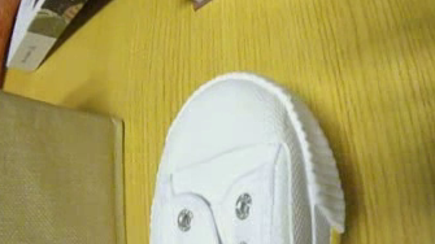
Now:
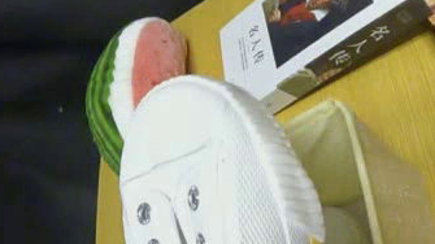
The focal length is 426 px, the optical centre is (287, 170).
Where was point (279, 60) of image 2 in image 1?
[37, 0]
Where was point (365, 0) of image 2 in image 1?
out of view
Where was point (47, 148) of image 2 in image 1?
out of view
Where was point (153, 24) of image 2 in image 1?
out of view
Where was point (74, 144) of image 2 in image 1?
out of view
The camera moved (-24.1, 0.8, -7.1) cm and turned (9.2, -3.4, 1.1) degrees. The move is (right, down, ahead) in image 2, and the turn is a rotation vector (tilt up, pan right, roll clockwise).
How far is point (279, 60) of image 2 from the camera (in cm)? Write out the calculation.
Same point in image 1: (37, 0)
Lens distortion: too large to triangulate
Depth by eye: about 47.5 cm
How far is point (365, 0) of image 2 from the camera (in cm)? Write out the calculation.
Same point in image 1: out of view, so can't triangulate
Depth by eye: about 40.4 cm
